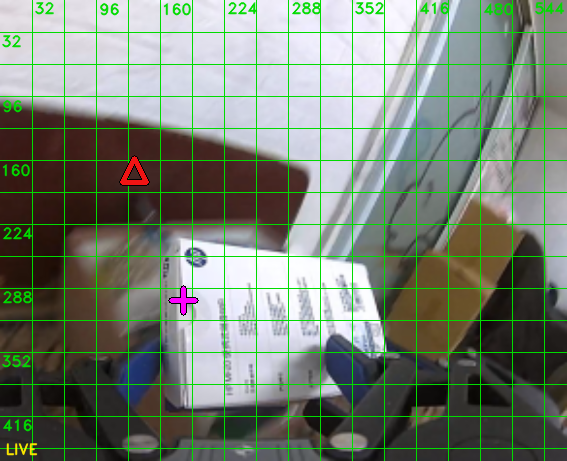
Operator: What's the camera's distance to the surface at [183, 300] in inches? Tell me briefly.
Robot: Its depth is about 5.2 in.
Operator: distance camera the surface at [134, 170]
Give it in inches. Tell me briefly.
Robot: Close to 14.5 in.
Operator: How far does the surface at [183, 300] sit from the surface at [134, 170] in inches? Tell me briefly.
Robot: Close to 11.2 in.
